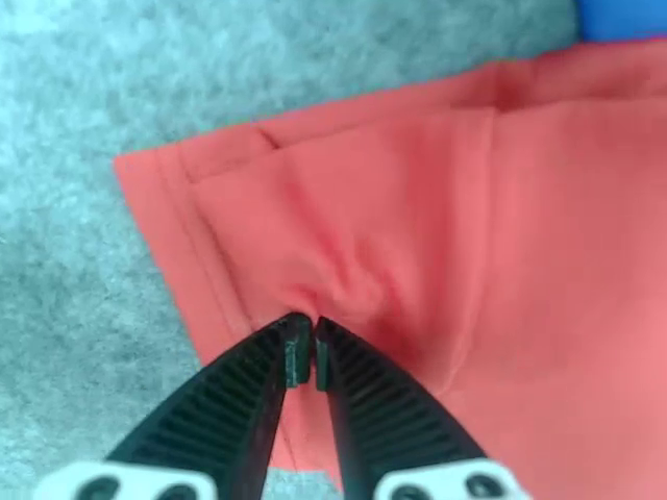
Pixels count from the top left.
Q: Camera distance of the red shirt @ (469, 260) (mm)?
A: 116 mm
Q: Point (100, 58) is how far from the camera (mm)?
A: 107 mm
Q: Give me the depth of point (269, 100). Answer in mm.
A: 111 mm
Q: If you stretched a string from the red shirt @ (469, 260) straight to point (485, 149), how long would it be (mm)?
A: 27 mm
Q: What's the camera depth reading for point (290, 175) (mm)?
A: 112 mm
